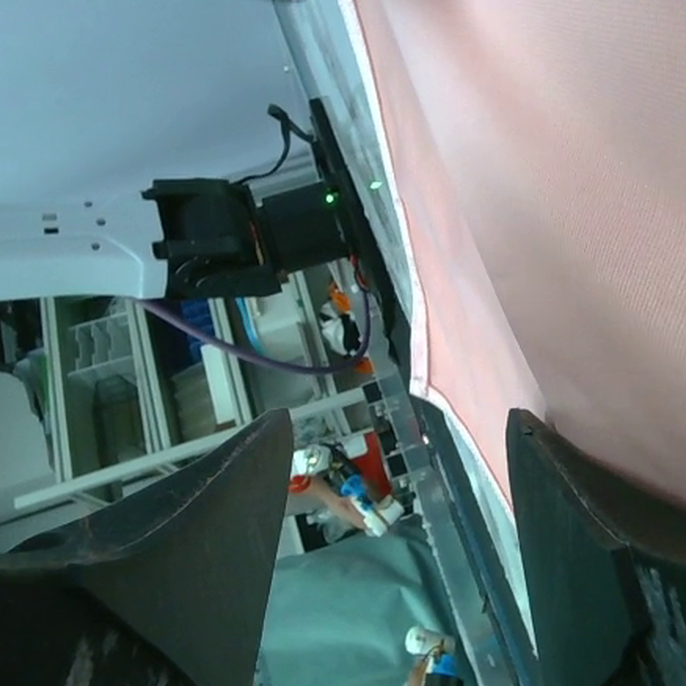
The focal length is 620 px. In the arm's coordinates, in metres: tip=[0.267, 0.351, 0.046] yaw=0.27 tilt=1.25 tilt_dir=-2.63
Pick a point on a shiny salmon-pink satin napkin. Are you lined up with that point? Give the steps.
Shiny salmon-pink satin napkin: pixel (658, 156)
Spot straight below the gripper: (522, 378)
Gap right in the picture ≈ 0.011 m
Gap up in the picture ≈ 0.088 m
Picture right, in the arm's axes = (cos(yaw), sin(yaw)) = (cos(0.27), sin(0.27)) = (0.964, 0.267)
Picture up, in the arm's axes = (-sin(yaw), cos(yaw)) = (-0.267, 0.964)
Move = gap right * picture right + gap up * picture up = 0.011 * (0.964, 0.267) + 0.088 * (-0.267, 0.964) = (-0.013, 0.088) m
Target = tip + move = (0.267, 0.351) + (-0.013, 0.088) = (0.254, 0.439) m
Distance to move = sqrt((-0.013)^2 + 0.088^2) = 0.089 m
Lined up (within 0.02 m)? 0.089 >= 0.02, so no
